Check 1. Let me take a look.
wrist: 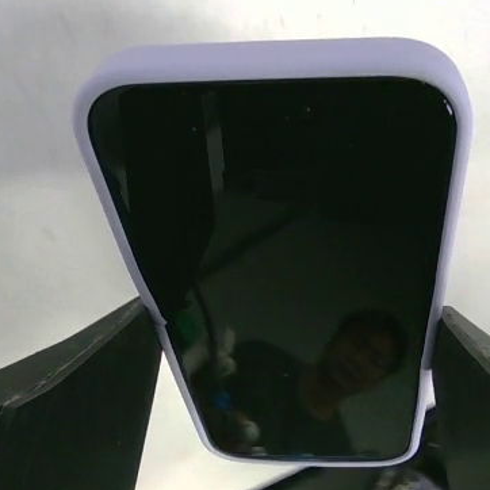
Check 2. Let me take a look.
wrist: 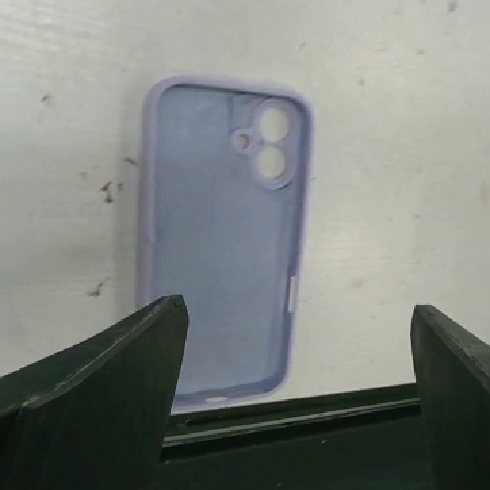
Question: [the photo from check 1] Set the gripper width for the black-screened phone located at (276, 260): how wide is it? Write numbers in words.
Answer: seven centimetres

